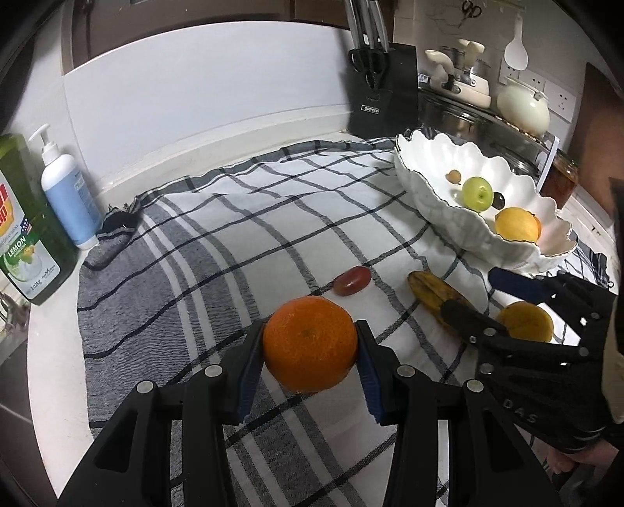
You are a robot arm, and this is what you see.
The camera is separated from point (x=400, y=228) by 25.1 centimetres.
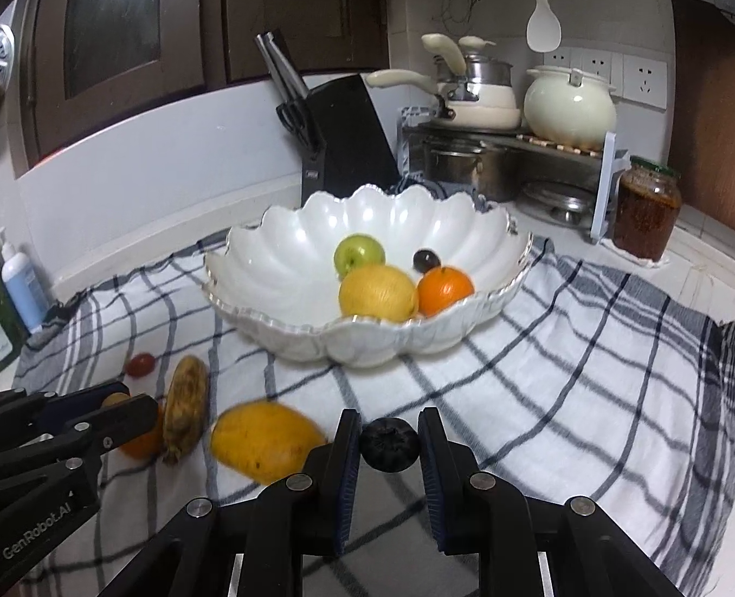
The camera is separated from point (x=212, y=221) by 52.3 centimetres.
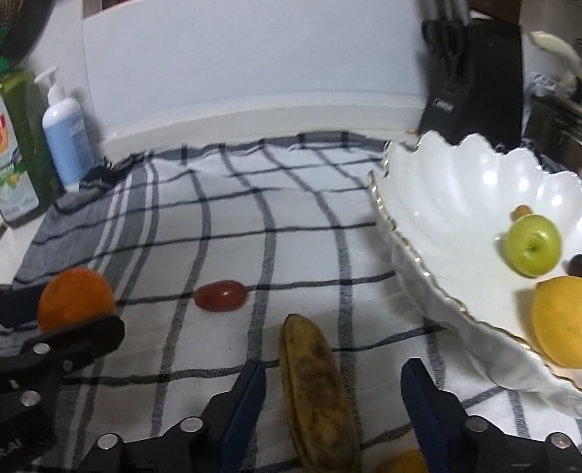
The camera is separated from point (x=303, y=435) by 10.3 centimetres.
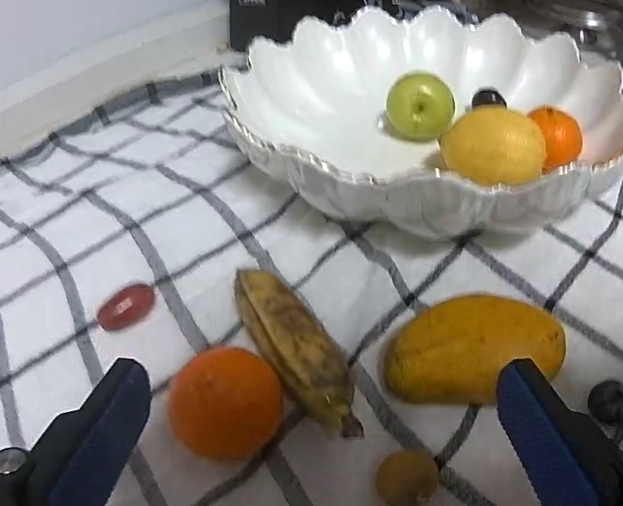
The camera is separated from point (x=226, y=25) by 54.3 centimetres.
